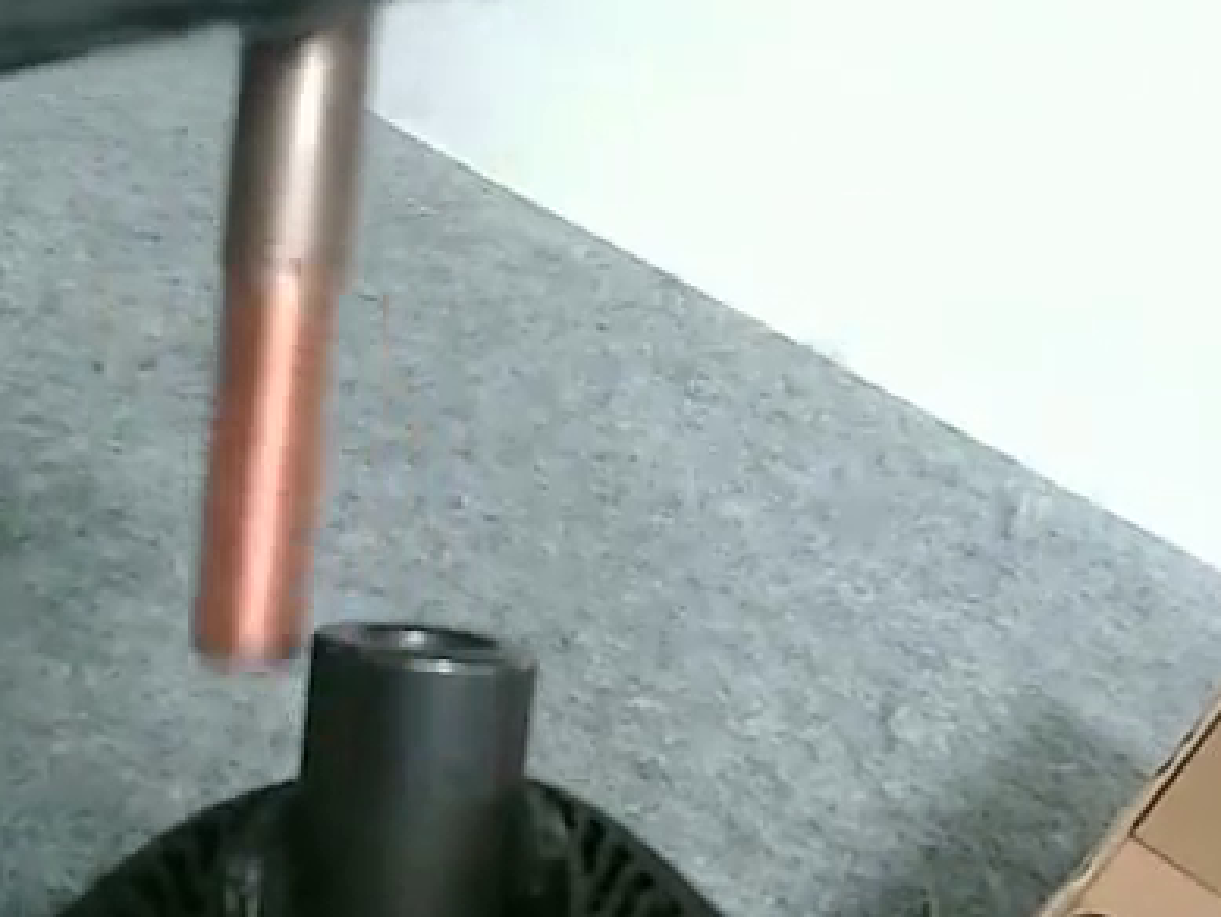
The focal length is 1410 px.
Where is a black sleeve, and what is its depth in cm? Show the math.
Pixel: (412, 846)
Edge pixels: (267, 845), (516, 877)
Size in the image = sqrt((516 - 267)^2 + (877 - 845)^2) = 251 px
True size ≈ 2.1 cm
Depth = focal length * true size / size in the image = 1410 * 2.1 / 251 = 11.8 cm
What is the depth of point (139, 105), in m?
0.511
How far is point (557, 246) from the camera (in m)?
0.504
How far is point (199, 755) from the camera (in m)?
0.273
